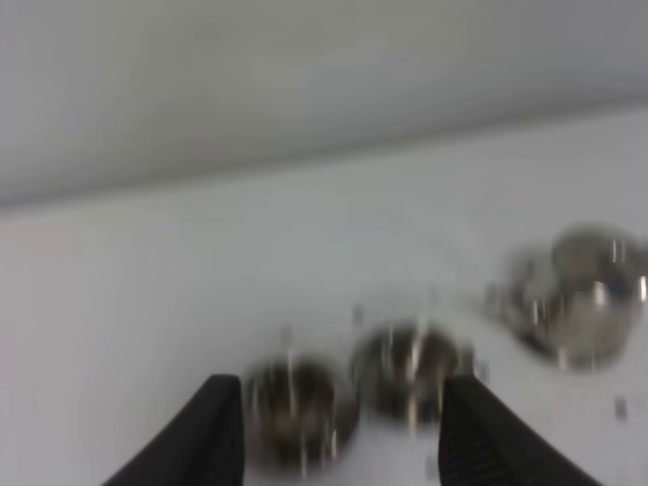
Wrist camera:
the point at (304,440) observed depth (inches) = 15.3
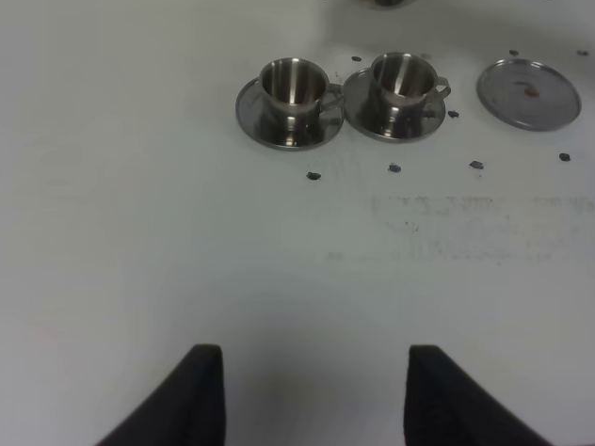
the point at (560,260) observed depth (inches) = 15.6
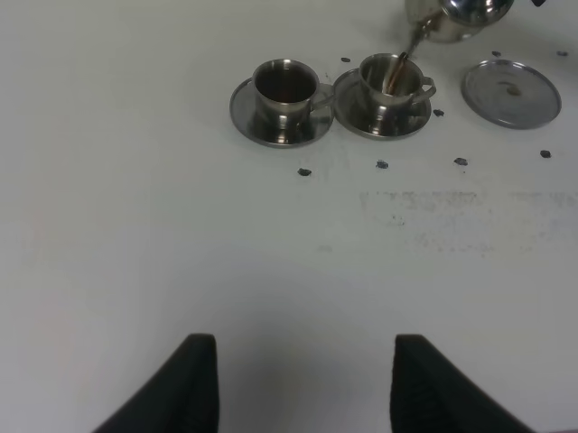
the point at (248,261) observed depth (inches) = 16.3
